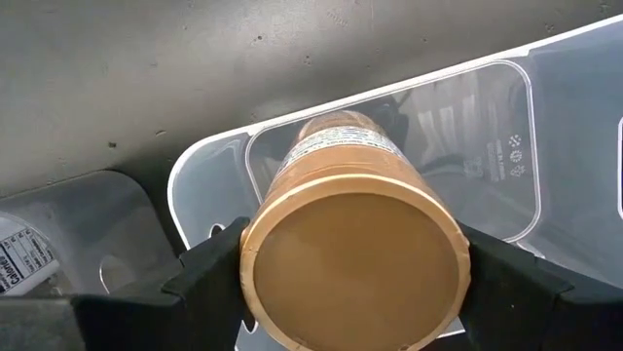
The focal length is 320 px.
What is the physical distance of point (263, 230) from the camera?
75 mm

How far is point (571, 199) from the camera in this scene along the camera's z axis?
0.205 m

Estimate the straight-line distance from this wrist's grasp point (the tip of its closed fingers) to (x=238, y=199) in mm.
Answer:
98

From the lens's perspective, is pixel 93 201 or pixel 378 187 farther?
pixel 93 201

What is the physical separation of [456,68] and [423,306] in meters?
0.148

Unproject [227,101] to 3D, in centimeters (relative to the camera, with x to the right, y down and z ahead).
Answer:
(-5.1, -4.5, 18.6)

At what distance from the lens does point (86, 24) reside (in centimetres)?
17.2

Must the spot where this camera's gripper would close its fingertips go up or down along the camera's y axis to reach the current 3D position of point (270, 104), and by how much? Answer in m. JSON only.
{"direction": "up", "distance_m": 0.063}

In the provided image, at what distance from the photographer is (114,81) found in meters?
0.182

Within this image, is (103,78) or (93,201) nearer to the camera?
(93,201)

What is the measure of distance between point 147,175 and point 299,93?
11.0cm

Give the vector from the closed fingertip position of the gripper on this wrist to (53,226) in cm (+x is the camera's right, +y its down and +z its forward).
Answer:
(-10.8, -0.1, 0.7)

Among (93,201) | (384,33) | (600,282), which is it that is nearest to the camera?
(600,282)

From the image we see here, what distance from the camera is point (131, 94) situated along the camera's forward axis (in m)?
0.184

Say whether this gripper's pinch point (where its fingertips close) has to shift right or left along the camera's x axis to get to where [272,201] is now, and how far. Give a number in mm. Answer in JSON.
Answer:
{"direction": "left", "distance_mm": 21}

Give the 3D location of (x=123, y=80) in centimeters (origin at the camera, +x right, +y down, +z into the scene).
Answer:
(-11.1, -5.7, 18.2)

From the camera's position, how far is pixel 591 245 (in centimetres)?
21.5

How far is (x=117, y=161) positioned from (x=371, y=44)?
0.170m

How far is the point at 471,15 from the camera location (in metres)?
0.171

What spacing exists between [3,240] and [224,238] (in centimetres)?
13.8

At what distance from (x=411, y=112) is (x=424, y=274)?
0.424 ft

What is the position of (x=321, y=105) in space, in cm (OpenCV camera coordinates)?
(0.4, -4.3, 18.5)

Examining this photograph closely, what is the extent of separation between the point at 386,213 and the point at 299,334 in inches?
1.59

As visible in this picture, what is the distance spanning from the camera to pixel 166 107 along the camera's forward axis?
0.187 metres

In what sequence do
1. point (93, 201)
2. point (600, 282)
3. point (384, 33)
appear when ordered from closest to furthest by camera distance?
point (600, 282) < point (93, 201) < point (384, 33)

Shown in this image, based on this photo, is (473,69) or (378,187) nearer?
(378,187)

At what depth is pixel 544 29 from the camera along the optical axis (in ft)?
0.570
